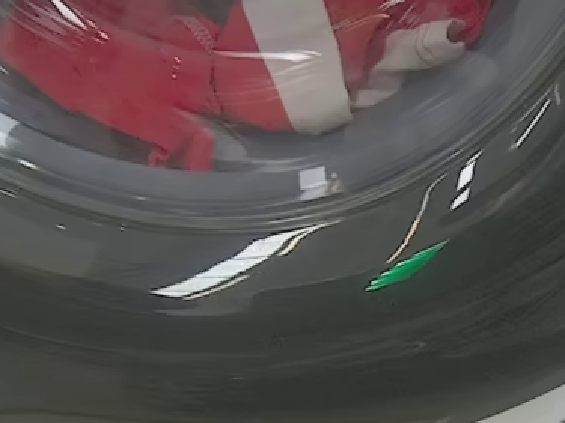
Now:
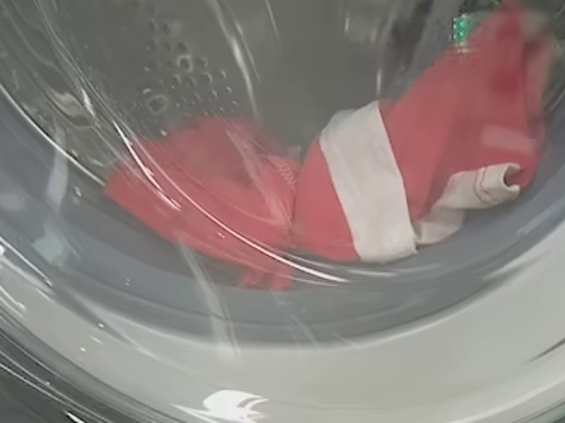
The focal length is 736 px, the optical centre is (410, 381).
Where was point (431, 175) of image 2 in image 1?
[369, 35]
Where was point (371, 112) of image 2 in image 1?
out of view
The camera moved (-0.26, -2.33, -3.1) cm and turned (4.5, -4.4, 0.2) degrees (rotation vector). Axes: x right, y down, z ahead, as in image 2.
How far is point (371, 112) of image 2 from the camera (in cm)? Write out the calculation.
Match in image 1: out of view, so can't triangulate
Depth ≈ 37.8 cm
